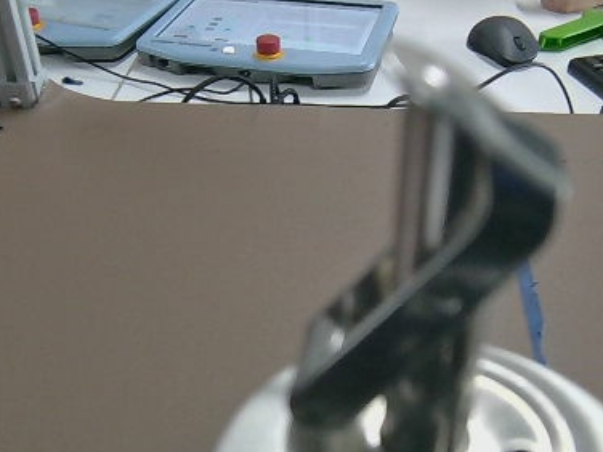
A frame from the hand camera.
Am I right that the mouse at x=499, y=39 is wider than 20cm? Format: JSON Answer: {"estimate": false}
What distance separates the mouse at x=499, y=39 from the camera in cm? A rough figure will do. Format: JSON Answer: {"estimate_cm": 94}
